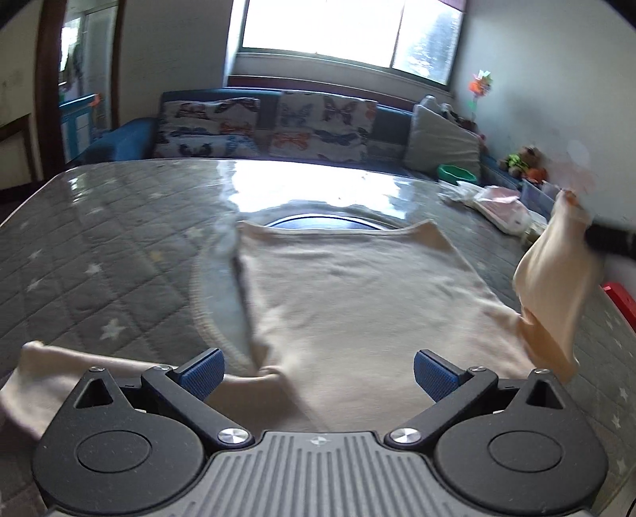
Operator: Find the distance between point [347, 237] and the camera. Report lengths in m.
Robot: 0.375
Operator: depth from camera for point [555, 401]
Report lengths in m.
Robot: 0.064
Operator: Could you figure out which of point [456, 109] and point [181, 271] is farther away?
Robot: point [456, 109]
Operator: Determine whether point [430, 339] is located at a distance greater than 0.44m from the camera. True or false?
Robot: False
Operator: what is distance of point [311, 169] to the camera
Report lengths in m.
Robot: 0.561
